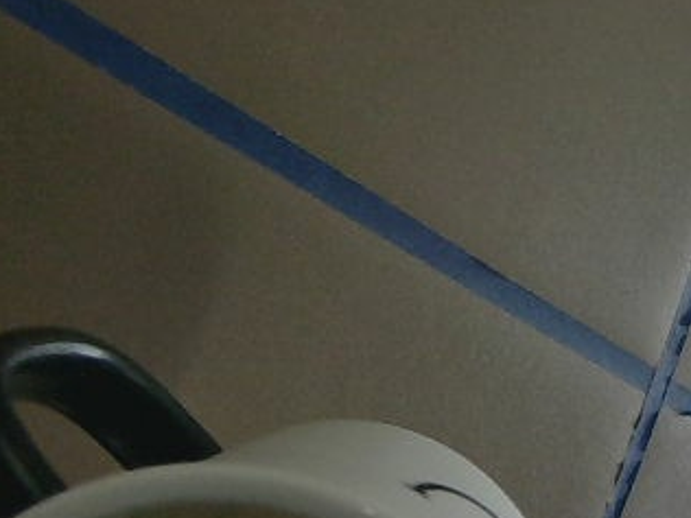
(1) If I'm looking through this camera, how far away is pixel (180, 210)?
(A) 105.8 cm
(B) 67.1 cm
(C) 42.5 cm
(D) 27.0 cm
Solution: (D)
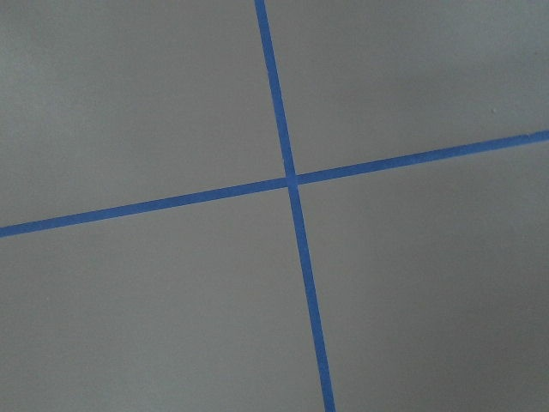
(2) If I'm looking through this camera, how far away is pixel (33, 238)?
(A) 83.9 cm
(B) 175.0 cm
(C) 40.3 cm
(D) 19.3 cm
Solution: (C)
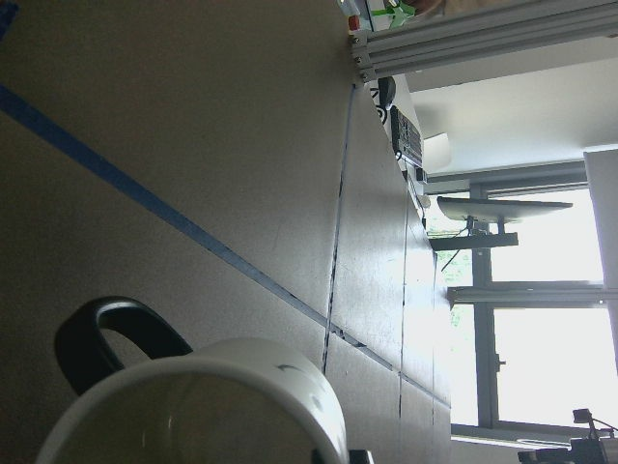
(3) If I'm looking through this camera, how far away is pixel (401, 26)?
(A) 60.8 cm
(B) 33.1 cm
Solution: (A)
